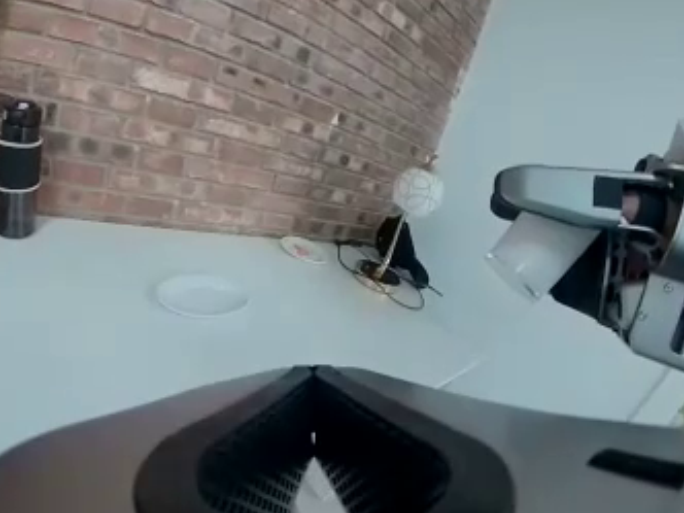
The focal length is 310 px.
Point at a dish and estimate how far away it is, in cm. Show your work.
Pixel: (204, 297)
Edge pixels: (155, 295), (246, 295)
Size in pixels = 246 − 155 = 91 px
Actual size ≈ 17.4 cm
Depth = focal length × actual size ÷ size in pixels = 310 × 17.4 ÷ 91 = 59.3 cm
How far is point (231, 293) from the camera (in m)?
0.602
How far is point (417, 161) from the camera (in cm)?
117.9
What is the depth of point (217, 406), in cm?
7.7
